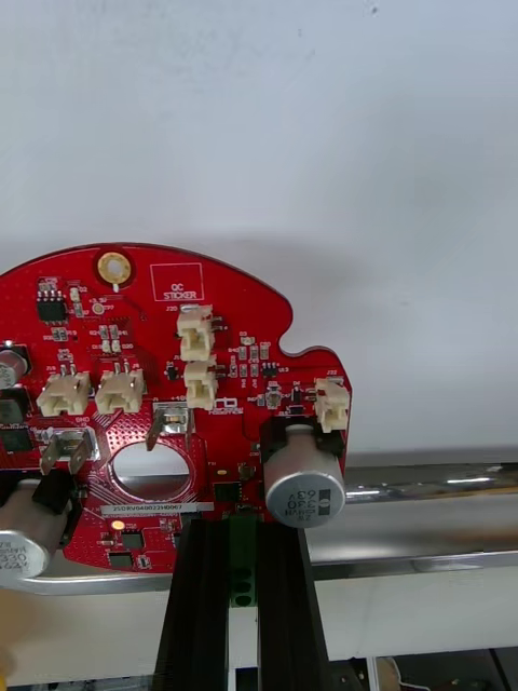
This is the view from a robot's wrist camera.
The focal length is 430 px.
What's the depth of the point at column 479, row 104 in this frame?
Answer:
Maybe 10.9 centimeters.
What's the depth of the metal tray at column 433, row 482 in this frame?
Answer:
Maybe 16.8 centimeters.
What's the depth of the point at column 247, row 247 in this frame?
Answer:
Maybe 12.4 centimeters.
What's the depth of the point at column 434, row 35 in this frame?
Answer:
Maybe 10.1 centimeters.
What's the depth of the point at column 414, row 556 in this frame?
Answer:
Maybe 15.5 centimeters.
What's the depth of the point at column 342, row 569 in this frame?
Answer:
Maybe 15.2 centimeters.
